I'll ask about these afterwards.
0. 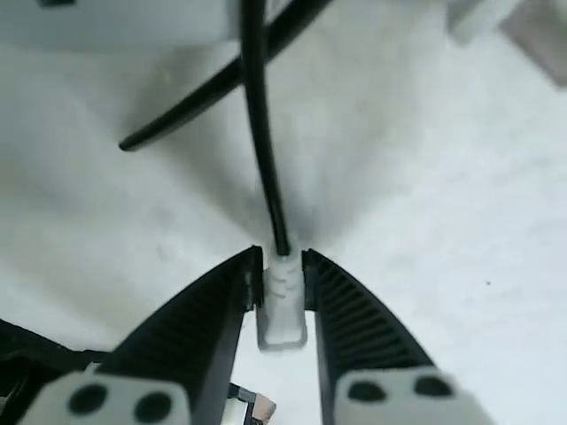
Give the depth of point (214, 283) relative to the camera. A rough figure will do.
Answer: 0.11 m
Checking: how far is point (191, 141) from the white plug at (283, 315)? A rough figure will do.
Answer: 0.06 m
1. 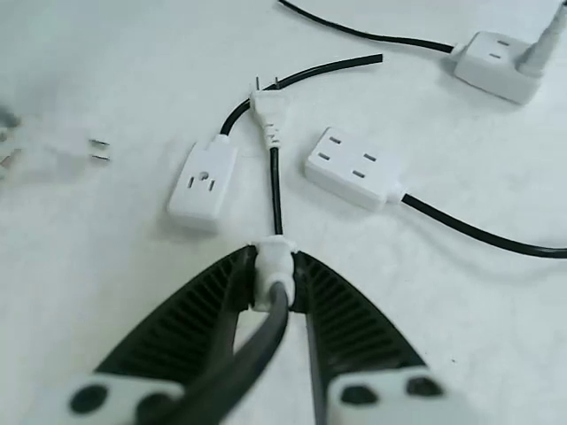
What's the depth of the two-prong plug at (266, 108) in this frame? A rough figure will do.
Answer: 0.25 m
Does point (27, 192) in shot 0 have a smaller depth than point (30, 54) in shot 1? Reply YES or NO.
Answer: YES
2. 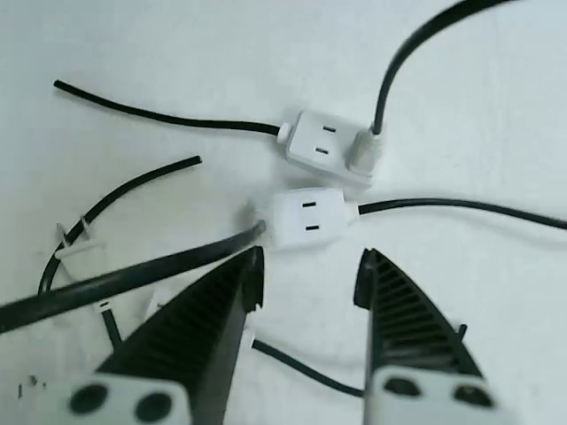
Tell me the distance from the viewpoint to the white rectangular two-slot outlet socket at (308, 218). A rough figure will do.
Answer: 0.20 m
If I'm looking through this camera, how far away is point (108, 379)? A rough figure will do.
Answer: 0.08 m
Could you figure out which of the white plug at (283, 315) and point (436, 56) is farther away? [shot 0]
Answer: the white plug at (283, 315)
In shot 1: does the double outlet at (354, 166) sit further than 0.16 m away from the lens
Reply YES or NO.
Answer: YES
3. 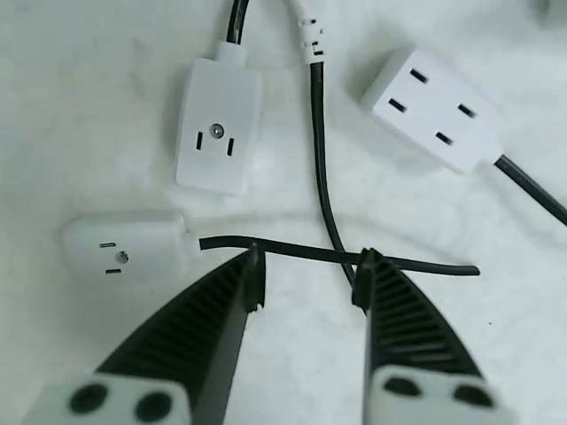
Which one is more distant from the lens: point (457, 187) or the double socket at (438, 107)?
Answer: point (457, 187)
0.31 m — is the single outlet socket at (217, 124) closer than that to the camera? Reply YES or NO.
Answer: YES
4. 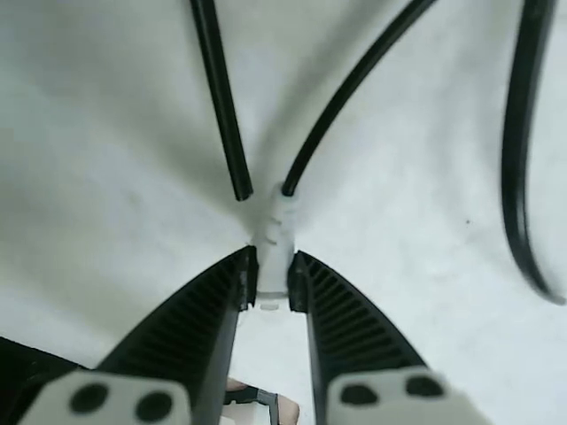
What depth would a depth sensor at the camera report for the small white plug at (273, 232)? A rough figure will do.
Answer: 0.12 m
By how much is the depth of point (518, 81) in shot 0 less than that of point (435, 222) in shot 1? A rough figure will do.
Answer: 0.14 m
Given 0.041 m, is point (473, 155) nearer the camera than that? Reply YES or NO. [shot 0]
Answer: NO
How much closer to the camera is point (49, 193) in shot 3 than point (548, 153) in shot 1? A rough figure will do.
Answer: 0.04 m
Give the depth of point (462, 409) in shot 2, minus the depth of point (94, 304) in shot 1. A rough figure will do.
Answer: -0.15 m
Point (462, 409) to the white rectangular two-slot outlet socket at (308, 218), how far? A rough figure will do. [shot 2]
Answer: 0.13 m
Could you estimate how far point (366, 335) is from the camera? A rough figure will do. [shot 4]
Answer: 0.09 m
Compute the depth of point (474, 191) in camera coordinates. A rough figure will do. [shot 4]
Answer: 0.11 m
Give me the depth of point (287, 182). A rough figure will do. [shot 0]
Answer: 0.11 m
